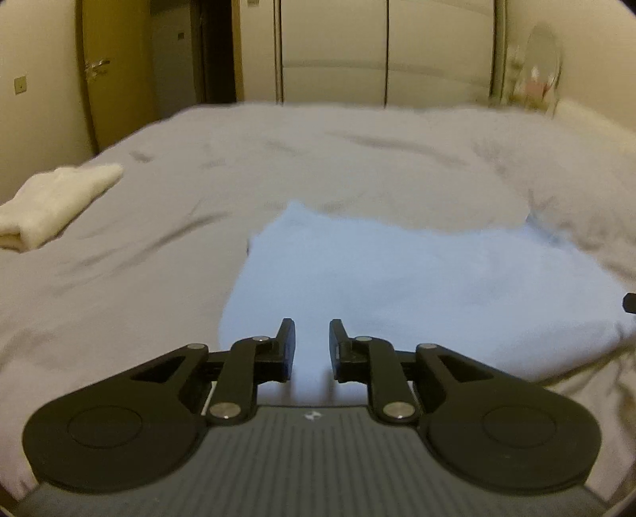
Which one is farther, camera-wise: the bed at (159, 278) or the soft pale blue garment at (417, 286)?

The bed.

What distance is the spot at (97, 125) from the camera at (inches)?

Approximately 49.6 inches.

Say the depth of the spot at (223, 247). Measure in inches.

Approximately 13.8 inches.

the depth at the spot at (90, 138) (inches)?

Approximately 51.1 inches.

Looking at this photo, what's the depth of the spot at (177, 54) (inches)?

Approximately 89.0 inches.

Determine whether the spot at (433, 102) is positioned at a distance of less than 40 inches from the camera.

No.

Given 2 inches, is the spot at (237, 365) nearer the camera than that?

No.

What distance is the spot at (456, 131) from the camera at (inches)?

Approximately 33.0 inches.

